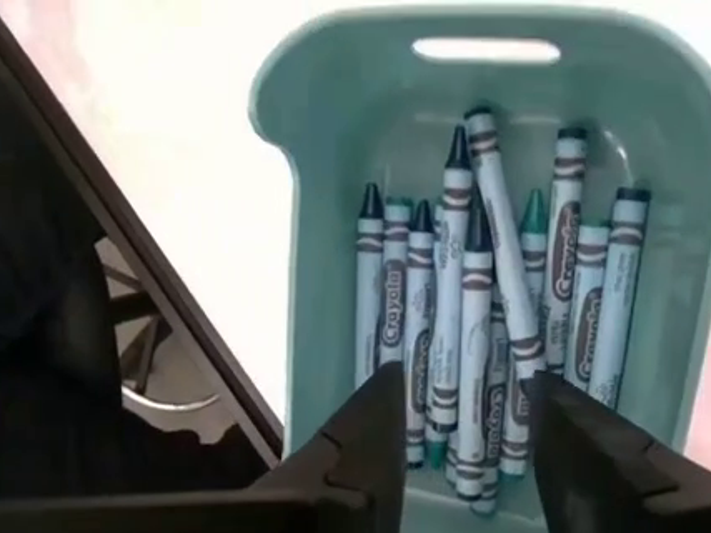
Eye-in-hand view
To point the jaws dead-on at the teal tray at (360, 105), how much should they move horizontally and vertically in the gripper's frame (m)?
Shift 0.028 m left and 0.055 m up.
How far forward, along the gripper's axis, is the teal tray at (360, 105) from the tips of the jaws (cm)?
6.6 cm or so.
